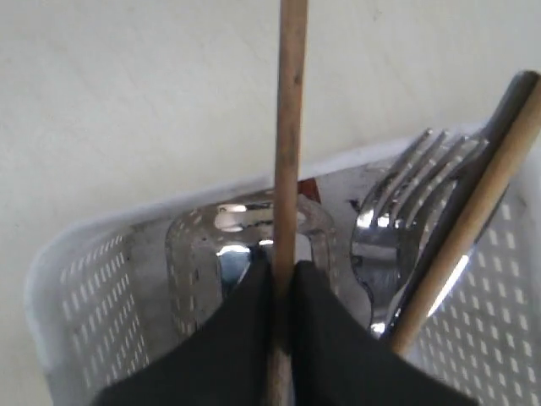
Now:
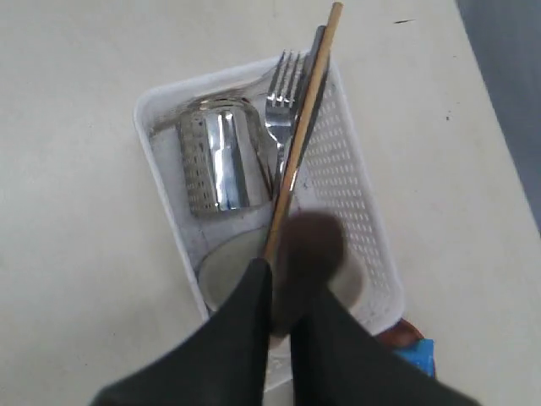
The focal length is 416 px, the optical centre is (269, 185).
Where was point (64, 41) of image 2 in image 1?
out of view
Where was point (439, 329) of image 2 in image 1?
out of view
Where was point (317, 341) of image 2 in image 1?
on the gripper
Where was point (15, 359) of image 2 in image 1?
out of view
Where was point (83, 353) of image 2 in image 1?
out of view
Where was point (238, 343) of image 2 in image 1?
on the gripper
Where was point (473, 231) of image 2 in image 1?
out of view
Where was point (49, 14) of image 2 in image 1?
out of view
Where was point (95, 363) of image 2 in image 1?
out of view
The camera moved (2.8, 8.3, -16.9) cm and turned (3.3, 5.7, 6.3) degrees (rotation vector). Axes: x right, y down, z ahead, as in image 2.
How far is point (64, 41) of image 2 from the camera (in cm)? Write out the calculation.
Same point in image 1: out of view, so can't triangulate
Depth ≈ 32.7 cm
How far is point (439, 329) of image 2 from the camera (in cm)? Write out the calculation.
Same point in image 1: out of view, so can't triangulate
Depth ≈ 45.1 cm
